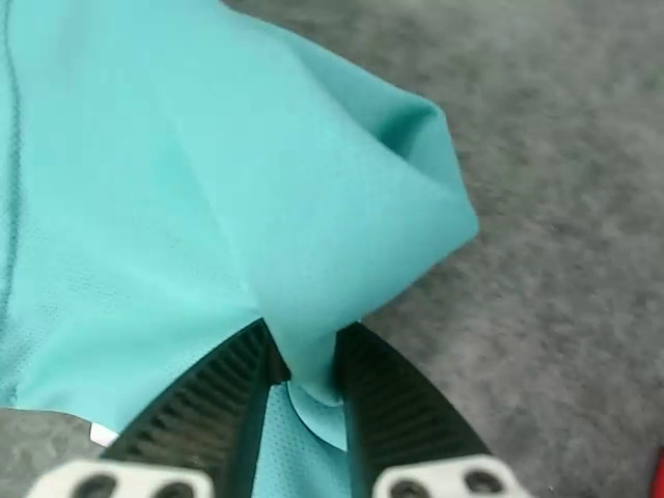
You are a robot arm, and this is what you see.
What distance separates pixel (178,433) from the camera?
Answer: 8.4 centimeters.
What is the Euclidean distance between pixel (638,421) and pixel (299,358)?
Answer: 14.5 centimeters.
how far is it pixel (388,331) to pixel (600,160)
Answer: 9.5 centimeters.
camera distance: pixel (615,107) less than pixel (638,421)? Answer yes or no.
Answer: Yes.
In the actual world, pixel (16,462) is how far from pixel (178,433)?
Answer: 15.6 centimeters.
What's the camera depth reading for pixel (388,331)?
Answer: 17.6 centimeters.
For this image, determine the depth of pixel (299,358).
Answer: 12.9 centimeters.
Pick the farther one: pixel (16,462) or pixel (600,160).
Answer: Pixel (16,462).
